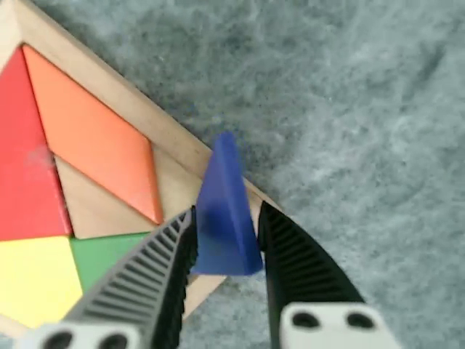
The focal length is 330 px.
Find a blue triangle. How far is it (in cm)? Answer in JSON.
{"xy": [228, 245], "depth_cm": 11.8}
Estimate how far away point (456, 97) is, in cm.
12.5
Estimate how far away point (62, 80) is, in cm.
11.7
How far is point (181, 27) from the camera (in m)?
0.118
